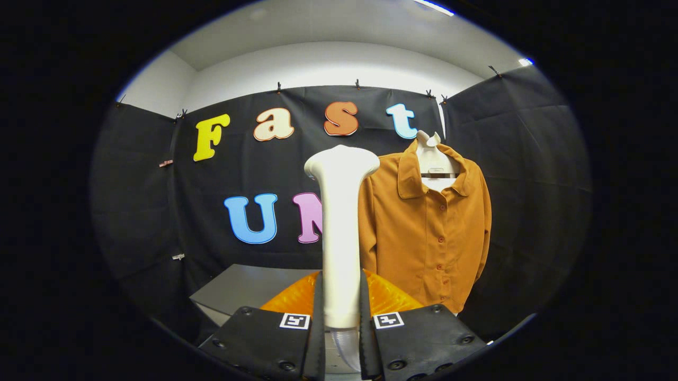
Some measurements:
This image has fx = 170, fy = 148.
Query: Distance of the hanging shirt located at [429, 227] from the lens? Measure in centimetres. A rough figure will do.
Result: 39 centimetres
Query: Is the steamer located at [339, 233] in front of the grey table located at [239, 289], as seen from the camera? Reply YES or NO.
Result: YES
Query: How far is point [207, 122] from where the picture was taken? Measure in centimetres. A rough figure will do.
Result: 74 centimetres
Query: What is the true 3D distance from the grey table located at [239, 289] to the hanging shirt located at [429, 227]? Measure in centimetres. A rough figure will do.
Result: 57 centimetres
